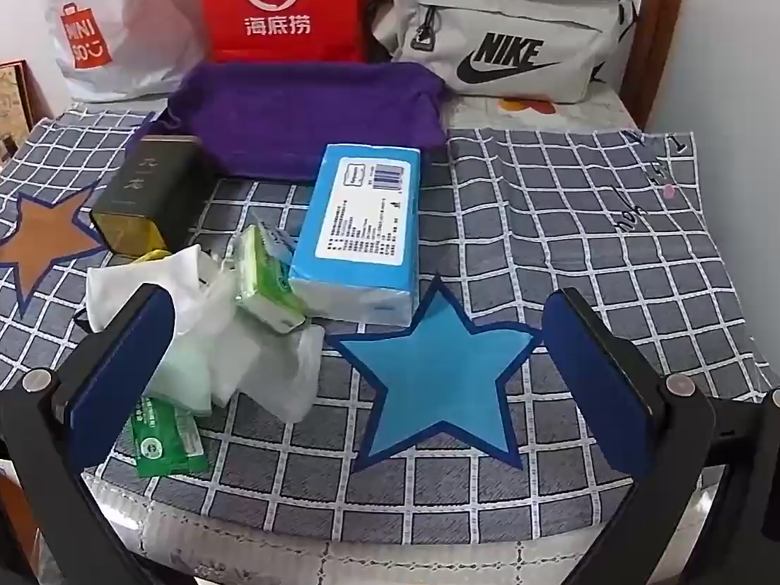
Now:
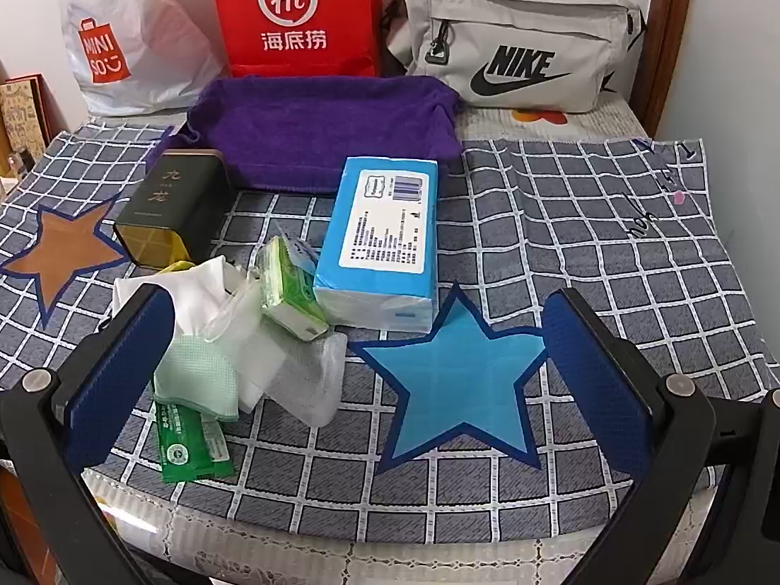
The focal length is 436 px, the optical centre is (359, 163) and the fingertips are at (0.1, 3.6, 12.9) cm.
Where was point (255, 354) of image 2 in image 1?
[229, 346]
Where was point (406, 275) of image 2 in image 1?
[384, 267]
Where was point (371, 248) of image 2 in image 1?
[349, 238]
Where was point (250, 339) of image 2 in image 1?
[224, 331]
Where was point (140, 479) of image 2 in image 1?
[114, 473]
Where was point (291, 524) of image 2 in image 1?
[265, 522]
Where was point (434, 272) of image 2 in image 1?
[415, 264]
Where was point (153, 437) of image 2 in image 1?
[127, 431]
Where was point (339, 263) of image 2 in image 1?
[316, 254]
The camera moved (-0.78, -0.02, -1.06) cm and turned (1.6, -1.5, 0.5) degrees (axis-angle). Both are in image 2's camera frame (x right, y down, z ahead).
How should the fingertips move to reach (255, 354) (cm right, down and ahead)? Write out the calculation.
In image 1: (229, 346)
Lens distortion: too large to triangulate
Estimated depth ≈ 27.3 cm
Right of the camera ≈ -7.1 cm
Down from the camera ≈ 13.0 cm
Offset = (right, down, depth) - fingertips = (-7.1, 13.0, 27.3) - (0.1, 3.6, 12.9) = (-7.2, 9.4, 14.4) cm
Between the fingers? no
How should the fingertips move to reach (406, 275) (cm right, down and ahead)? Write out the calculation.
In image 1: (384, 267)
Lens distortion: small
With the camera's turn undone = (384, 267) rotated by (-1.6, 1.5, -0.5) degrees = (397, 280)
Parallax in x = 397 - 406 = -9 px, too small to triangulate
Estimated depth ≈ 31.4 cm
Right of the camera ≈ 3.5 cm
Down from the camera ≈ 8.3 cm
Offset = (right, down, depth) - fingertips = (3.5, 8.3, 31.4) - (0.1, 3.6, 12.9) = (3.4, 4.7, 18.5) cm
Between the fingers? no
